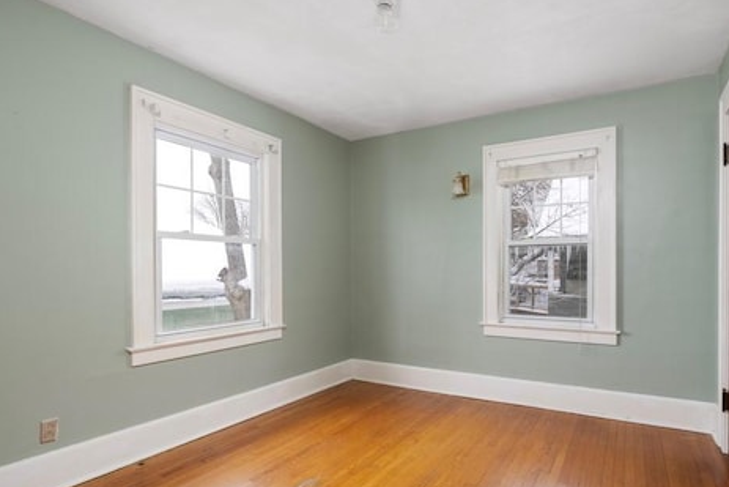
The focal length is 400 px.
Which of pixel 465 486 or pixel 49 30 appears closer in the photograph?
pixel 465 486

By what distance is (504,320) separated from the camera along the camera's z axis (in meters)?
3.51

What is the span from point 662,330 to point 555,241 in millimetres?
1059

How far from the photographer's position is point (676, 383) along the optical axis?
2661 mm

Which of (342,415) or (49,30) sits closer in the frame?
(49,30)

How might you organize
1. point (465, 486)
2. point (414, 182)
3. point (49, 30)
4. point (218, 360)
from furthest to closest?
1. point (414, 182)
2. point (218, 360)
3. point (49, 30)
4. point (465, 486)

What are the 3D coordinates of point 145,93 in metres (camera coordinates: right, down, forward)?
(-1.34, -0.92, 2.82)

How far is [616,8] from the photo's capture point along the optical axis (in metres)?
2.13

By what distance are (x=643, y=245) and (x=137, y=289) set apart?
356cm

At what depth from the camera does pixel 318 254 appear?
13.4ft

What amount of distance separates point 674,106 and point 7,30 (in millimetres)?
4093

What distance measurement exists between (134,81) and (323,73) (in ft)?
3.88

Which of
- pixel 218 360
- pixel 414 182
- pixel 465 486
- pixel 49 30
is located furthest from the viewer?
pixel 414 182

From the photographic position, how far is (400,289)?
4.13 meters

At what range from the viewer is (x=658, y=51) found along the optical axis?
249cm

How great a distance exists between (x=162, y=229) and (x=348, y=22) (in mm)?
1769

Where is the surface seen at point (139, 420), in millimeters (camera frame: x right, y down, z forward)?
(-1386, 1120, 2629)

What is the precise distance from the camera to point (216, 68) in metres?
3.07

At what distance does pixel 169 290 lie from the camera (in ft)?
9.56

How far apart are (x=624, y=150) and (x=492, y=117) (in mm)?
1175

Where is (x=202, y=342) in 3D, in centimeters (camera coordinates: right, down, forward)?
(-113, 72, 298)

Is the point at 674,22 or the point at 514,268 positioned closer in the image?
the point at 674,22

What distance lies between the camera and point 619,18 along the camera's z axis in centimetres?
221
